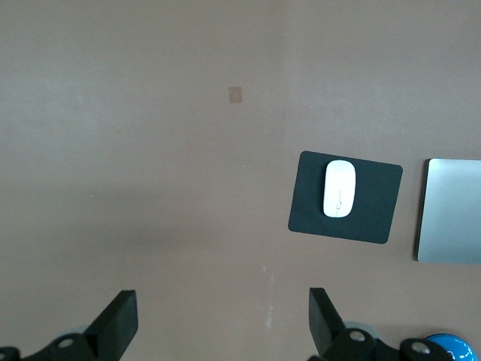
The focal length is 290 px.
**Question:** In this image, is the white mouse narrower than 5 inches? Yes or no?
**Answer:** Yes.

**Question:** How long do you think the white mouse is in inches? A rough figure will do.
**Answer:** 4 inches.

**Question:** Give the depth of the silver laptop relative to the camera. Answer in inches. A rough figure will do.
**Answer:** 23 inches.

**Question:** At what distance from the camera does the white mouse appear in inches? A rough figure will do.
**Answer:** 22 inches.

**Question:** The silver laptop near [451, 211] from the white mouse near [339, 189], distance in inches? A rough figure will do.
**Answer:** 9 inches.

